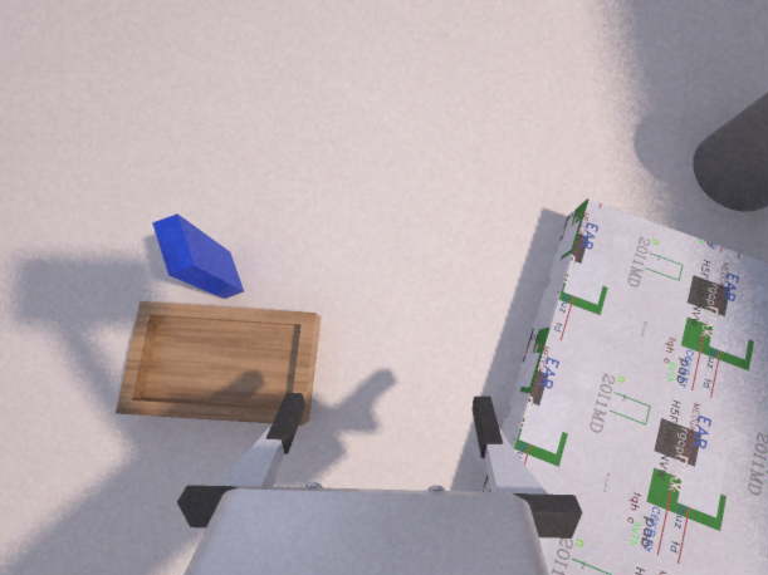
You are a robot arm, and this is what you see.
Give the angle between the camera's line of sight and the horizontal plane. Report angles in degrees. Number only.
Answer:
76
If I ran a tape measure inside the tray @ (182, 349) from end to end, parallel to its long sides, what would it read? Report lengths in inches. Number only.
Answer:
3.2
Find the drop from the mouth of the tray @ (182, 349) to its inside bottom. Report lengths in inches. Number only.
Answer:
0.3
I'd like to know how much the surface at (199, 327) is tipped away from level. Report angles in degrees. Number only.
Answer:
1
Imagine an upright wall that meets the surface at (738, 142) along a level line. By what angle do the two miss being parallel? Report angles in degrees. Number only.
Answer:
0
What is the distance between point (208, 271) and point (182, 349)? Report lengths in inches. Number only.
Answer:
2.2
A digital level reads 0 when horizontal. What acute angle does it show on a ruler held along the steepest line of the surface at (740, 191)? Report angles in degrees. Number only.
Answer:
90
